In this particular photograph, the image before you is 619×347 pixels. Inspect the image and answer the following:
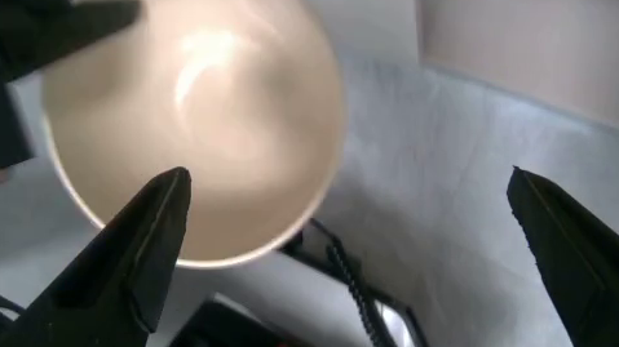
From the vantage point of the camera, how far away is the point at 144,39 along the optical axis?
0.241 meters

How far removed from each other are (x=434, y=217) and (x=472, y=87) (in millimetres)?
239

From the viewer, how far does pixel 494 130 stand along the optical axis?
72.5 cm

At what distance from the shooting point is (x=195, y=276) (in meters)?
0.577

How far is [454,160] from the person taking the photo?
2.426ft

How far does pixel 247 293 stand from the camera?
562 millimetres

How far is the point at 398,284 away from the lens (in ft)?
2.445

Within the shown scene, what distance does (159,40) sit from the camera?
24.6 cm

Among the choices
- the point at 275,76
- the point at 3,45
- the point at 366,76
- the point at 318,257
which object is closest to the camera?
the point at 3,45

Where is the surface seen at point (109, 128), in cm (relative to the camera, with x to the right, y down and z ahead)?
(-11.4, -2.6, 24.6)

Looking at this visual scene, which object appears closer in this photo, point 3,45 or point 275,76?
point 3,45

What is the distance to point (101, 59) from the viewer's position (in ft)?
0.764

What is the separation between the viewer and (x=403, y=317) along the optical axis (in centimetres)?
51.4

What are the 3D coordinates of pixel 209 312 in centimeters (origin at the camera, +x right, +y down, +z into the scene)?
(-13.5, 19.0, 57.2)

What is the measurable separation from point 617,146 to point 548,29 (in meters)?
0.236

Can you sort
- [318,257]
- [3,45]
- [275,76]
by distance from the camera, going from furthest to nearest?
[318,257], [275,76], [3,45]

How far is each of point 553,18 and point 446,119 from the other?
22.0 centimetres

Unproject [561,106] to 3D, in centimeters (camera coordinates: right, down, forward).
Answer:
(35.7, -9.5, 59.4)

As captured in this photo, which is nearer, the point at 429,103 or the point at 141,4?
the point at 141,4

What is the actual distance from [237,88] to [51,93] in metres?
0.098

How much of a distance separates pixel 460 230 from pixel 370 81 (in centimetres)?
31.4

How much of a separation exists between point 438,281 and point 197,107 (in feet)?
1.946

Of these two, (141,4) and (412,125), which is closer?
(141,4)
